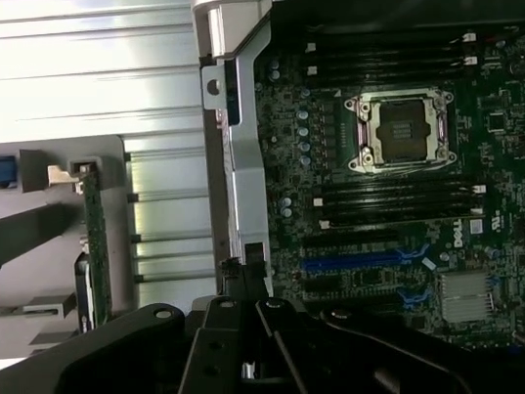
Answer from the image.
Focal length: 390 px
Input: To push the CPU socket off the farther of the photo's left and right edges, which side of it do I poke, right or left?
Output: right
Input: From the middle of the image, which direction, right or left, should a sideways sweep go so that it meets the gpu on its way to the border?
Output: left
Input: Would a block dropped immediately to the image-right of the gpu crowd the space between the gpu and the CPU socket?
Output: yes
